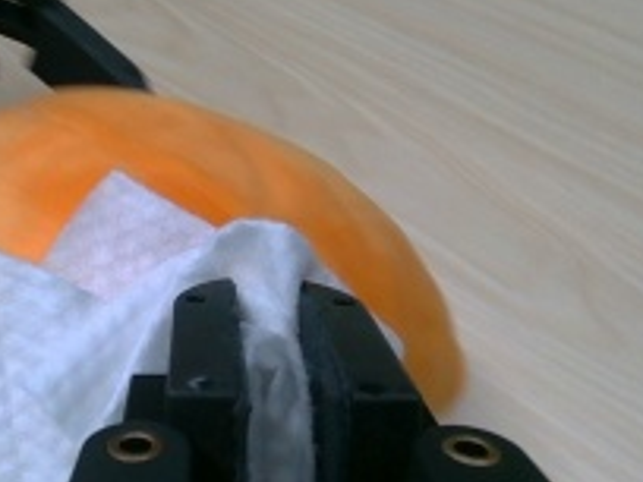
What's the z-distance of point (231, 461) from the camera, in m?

It's about 0.071 metres away.

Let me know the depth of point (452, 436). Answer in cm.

I'd say 7.2 centimetres.

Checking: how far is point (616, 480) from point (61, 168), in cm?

About 15.6 centimetres apart.

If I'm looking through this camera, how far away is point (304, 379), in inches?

It's about 3.4 inches away.

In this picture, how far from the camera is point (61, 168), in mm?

It's 125 millimetres away.

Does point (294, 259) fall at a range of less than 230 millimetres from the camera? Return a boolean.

True

